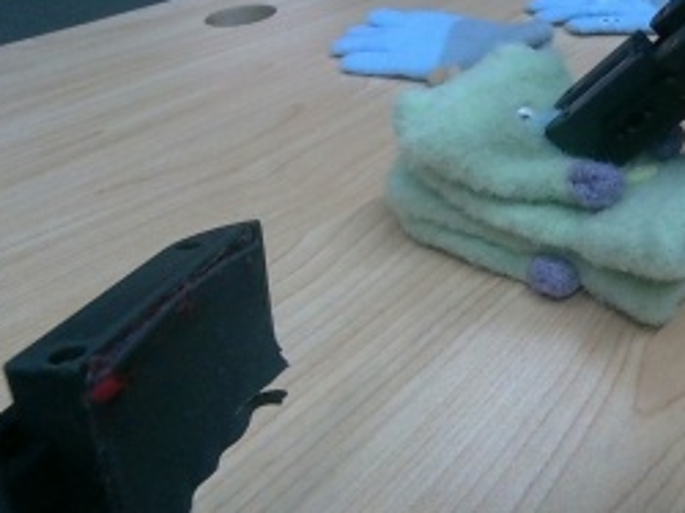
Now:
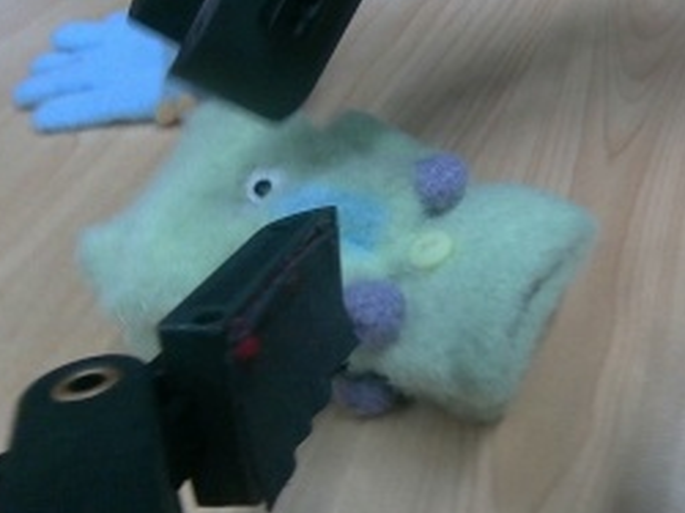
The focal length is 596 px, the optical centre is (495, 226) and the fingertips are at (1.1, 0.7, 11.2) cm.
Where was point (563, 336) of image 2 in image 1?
out of view
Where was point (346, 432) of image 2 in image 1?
[527, 304]
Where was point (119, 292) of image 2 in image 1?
[422, 133]
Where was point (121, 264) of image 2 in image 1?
[429, 115]
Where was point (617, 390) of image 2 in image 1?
out of view
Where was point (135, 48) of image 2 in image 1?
[425, 31]
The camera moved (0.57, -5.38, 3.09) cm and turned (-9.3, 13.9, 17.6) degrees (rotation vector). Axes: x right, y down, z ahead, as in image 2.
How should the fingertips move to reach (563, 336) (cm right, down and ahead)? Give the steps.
Match in image 1: out of view, so can't triangulate
Estimated depth ≈ 16.0 cm
Right of the camera = (x - centre x) * depth / focal length = (563 - 495) * 16.0 / 596 = 1.8 cm
Down from the camera = (y - centre y) * depth / focal length = (336 - 226) * 16.0 / 596 = 3.0 cm
Offset = (right, down, depth) - fingertips = (1.8, 3.0, 16.0) - (1.1, 0.7, 11.2) = (0.7, 2.3, 4.8) cm
Between the fingers? no
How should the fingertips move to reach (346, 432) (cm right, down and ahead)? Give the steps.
Match in image 1: (527, 304)
Lens distortion: small
With the camera's turn undone = (527, 304) rotated by (9.3, -13.9, -17.6) degrees = (391, 217)
Disparity in y = 217 - 432 = -215 px
Pixels from centre = 217 - 226 = -9 px
Depth = (focal length * move down - pixels from centre * move ahead) / disparity = (596 * (-5.38) - (-9) * 3.09) / (-215) = (-3206.48 - (-27.81)) / (-215) = -3178.67 / (-215) = 14.8 cm
Right of the camera = (x - centre x) * depth / focal length = (346 - 495) * 14.8 / 596 = -3.7 cm
Down from the camera = (y - centre y) * depth / focal length = (432 - 226) * 14.8 / 596 = 5.1 cm
Offset = (right, down, depth) - fingertips = (-3.7, 5.1, 14.8) - (1.1, 0.7, 11.2) = (-4.8, 4.4, 3.6) cm
Between the fingers? no
